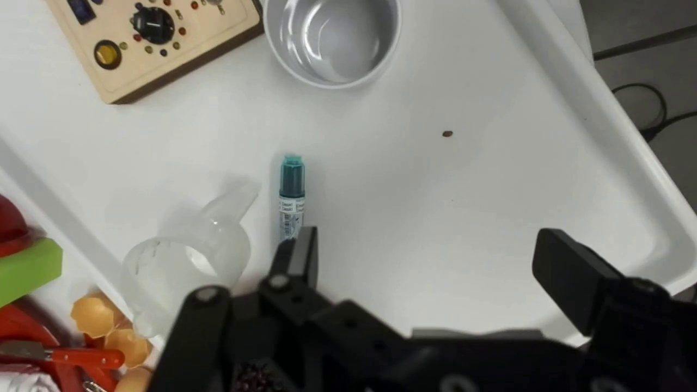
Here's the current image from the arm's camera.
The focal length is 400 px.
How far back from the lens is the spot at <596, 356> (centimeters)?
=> It's about 8.1cm away.
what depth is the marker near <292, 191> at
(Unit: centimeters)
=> About 33.7cm from the camera.
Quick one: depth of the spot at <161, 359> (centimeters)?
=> Maybe 8.6cm.
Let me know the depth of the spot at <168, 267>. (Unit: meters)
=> It's roughly 0.315m from the lens.
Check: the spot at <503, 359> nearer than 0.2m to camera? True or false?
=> true
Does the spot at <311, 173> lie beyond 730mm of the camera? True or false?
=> false
